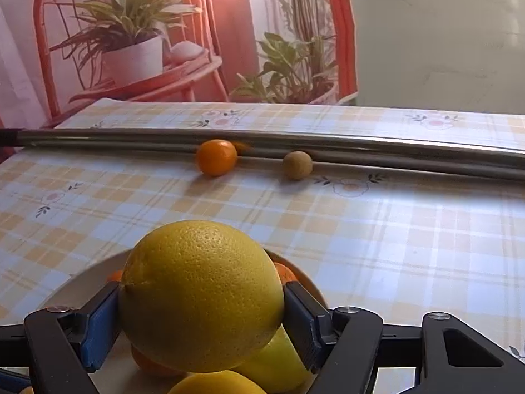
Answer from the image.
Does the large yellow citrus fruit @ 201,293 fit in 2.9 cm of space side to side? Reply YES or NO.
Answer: NO
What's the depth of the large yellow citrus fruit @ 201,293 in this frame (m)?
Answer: 0.109 m
